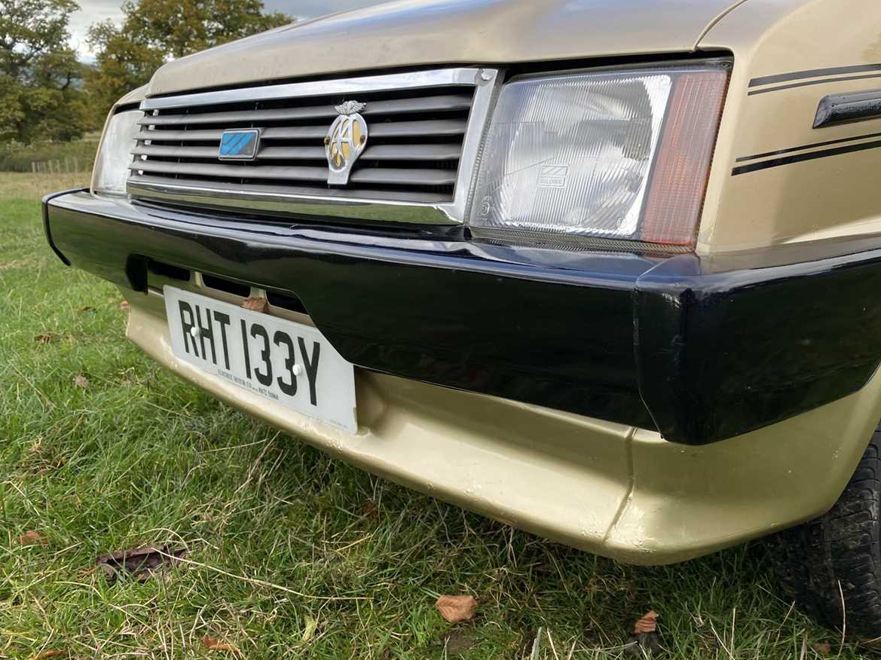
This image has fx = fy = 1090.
The chrome grille surround at <294, 146> or the headlight lens at <601, 156>, which one's closer?
[A] the chrome grille surround
[B] the headlight lens
Answer: [B] the headlight lens
If you stretched a string from the chrome grille surround at <294, 146> straight to the white license plate at <263, 356>, how long would it be?
[A] 0.7 meters
[B] 0.4 meters
[C] 1.3 meters
Answer: [B] 0.4 meters
